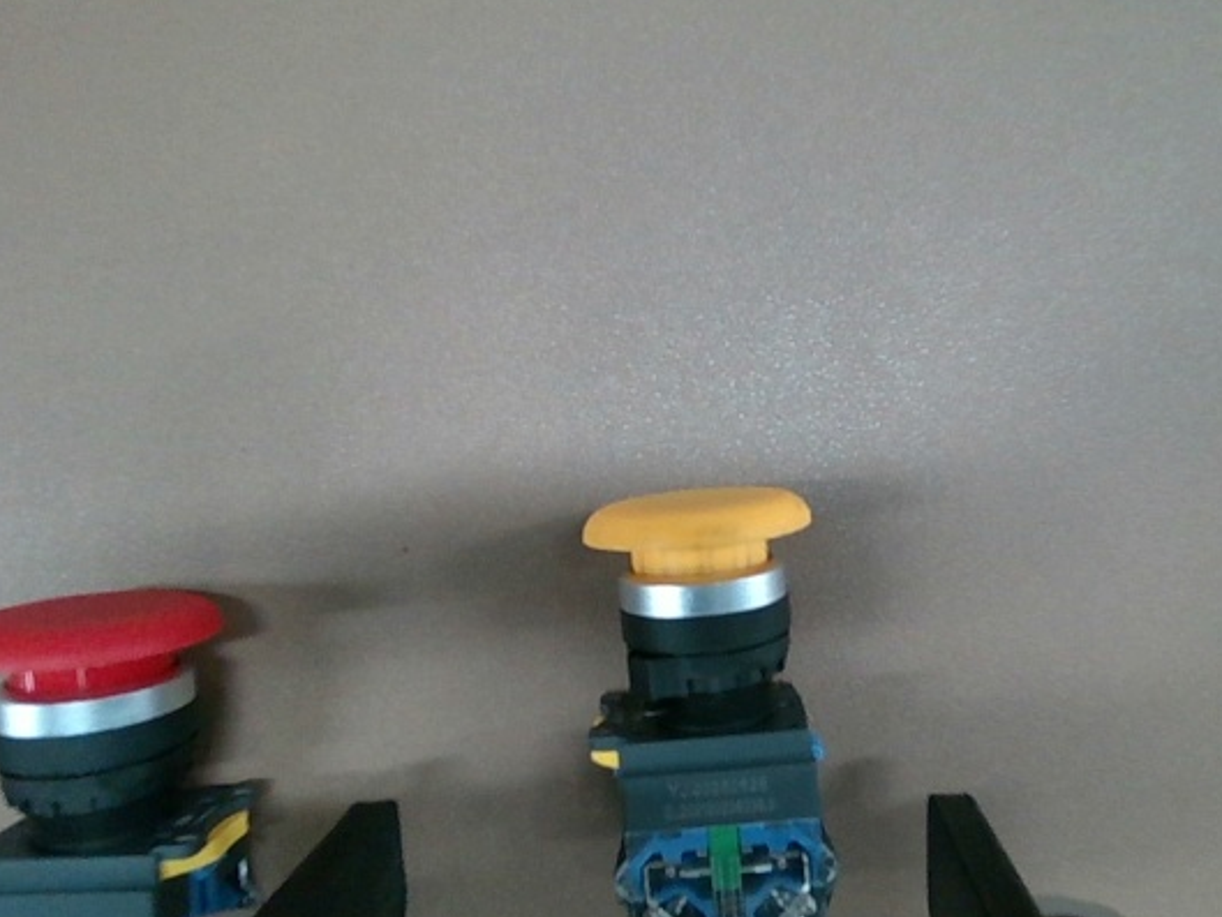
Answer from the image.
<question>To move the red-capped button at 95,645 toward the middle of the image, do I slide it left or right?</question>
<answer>right</answer>
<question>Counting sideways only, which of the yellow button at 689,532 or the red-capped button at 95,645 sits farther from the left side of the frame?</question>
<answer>the yellow button</answer>
